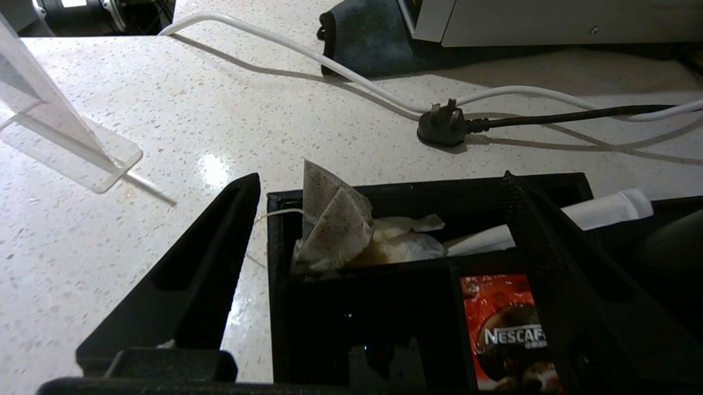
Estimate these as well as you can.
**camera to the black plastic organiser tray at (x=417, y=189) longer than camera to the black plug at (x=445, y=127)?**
No.

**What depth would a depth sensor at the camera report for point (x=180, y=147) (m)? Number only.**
0.271

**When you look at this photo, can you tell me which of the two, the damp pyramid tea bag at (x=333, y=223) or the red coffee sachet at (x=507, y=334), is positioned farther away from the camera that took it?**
red coffee sachet

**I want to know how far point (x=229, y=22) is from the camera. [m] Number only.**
0.312

